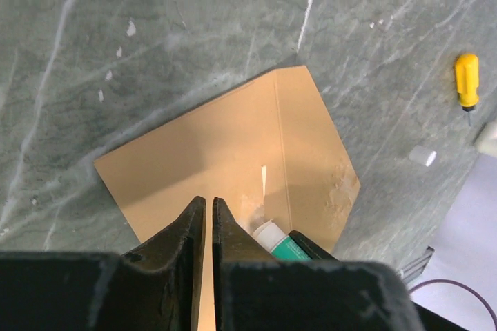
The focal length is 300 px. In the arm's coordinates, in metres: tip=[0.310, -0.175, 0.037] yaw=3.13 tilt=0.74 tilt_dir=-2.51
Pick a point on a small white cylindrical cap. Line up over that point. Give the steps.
Small white cylindrical cap: at (422, 155)
Going straight down, the gripper lands at: (183, 180)
Error right in the image: about 0.306 m
Error up in the image: about -0.058 m (measured in the arm's xy plane; from this camera angle, the point appears above the landing spot)
Image right, in the arm's axes = (cos(yaw), sin(yaw)) = (cos(3.13), sin(3.13)) = (-1.000, 0.012)
Image up, in the arm's axes = (-sin(yaw), cos(yaw)) = (-0.012, -1.000)
Move = error right * image right + error up * image up = 0.306 * (-1.000, 0.012) + (-0.058) * (-0.012, -1.000) = (-0.305, 0.062) m
Target = tip + move = (0.310, -0.175) + (-0.305, 0.062) = (0.005, -0.113) m
Distance to move = sqrt((-0.305)^2 + 0.062^2) = 0.311 m
Lined up to begin with (within 0.02 m)? 0.311 >= 0.02, so no
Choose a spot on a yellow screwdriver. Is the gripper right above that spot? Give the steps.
Yellow screwdriver: at (466, 62)
Going straight down, the gripper lands at: (183, 180)
Error right in the image: about 0.331 m
Error up in the image: about 0.043 m
Image right, in the arm's axes = (cos(yaw), sin(yaw)) = (cos(3.13), sin(3.13)) = (-1.000, 0.012)
Image up, in the arm's axes = (-sin(yaw), cos(yaw)) = (-0.012, -1.000)
Move = error right * image right + error up * image up = 0.331 * (-1.000, 0.012) + 0.043 * (-0.012, -1.000) = (-0.332, -0.039) m
Target = tip + move = (0.310, -0.175) + (-0.332, -0.039) = (-0.022, -0.214) m
Distance to move = sqrt((-0.332)^2 + (-0.039)^2) = 0.334 m
Lined up (within 0.02 m)? 0.334 >= 0.02, so no
